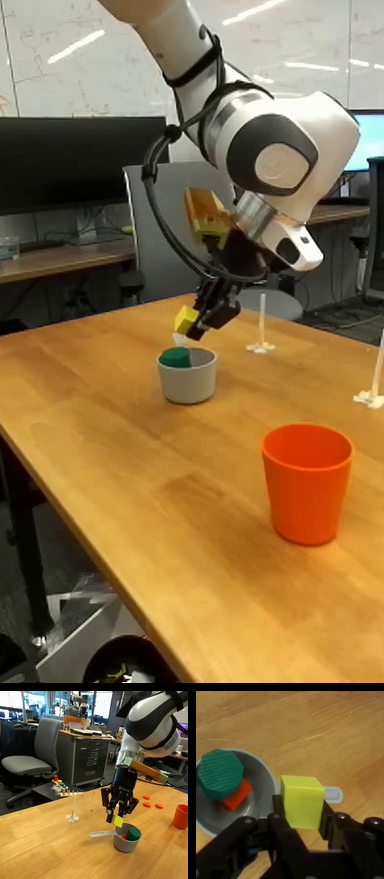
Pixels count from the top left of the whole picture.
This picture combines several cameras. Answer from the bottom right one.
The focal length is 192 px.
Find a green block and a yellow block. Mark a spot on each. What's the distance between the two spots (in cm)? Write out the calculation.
Green block: at (220, 771), depth ≈ 16.2 cm
Yellow block: at (303, 806), depth ≈ 14.6 cm
Offset across the image ≈ 7.2 cm
Depth offset = 16.2 - 14.6 = 1.6 cm
Total distance = √(offset across the image² + depth offset²) = √(7.2² + 1.6²) = 7.4 cm
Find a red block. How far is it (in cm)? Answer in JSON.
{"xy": [239, 794], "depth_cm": 20.0}
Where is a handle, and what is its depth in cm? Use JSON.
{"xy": [333, 794], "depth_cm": 21.6}
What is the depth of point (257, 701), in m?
0.271
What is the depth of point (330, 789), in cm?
21.7
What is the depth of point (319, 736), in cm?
29.6
